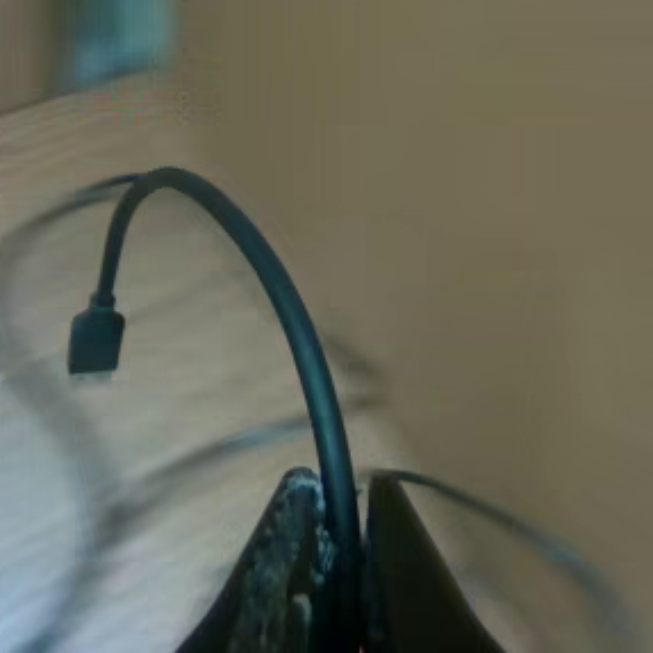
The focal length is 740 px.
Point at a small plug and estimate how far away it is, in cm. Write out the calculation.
Location: (96, 337)
Endpoints: (91, 374), (100, 304)
Apparent size = sqrt((100 - 91)**2 + (374 - 304)**2) = 71 px
Physical size ~ 4.0 cm
Distance = focal length * physical size / apparent size = 740 * 4.0 / 71 = 41.7 cm
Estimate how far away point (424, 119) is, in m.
0.310
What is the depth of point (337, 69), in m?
0.353
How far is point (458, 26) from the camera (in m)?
0.271
